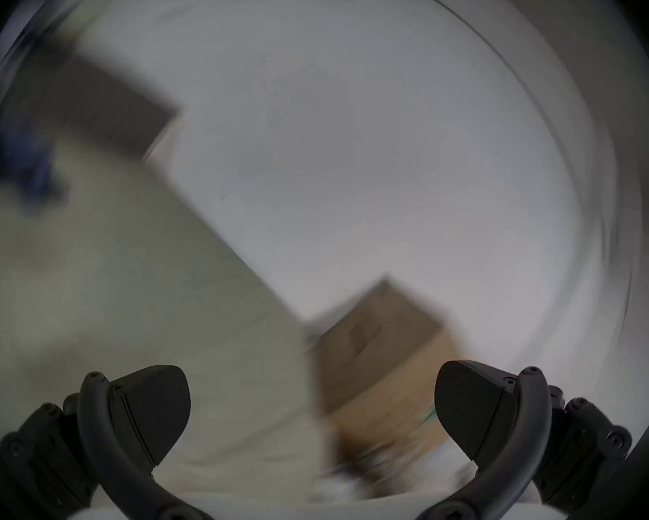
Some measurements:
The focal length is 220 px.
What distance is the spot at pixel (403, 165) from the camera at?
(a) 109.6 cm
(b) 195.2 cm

a

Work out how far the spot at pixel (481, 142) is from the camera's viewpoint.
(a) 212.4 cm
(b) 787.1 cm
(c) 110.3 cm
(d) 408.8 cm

c

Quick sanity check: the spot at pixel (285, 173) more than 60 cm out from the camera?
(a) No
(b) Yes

b

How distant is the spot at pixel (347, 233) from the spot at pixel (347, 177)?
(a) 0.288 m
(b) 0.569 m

a

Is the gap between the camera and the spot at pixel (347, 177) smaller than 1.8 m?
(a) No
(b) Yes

b

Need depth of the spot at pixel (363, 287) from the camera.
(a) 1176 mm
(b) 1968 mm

a

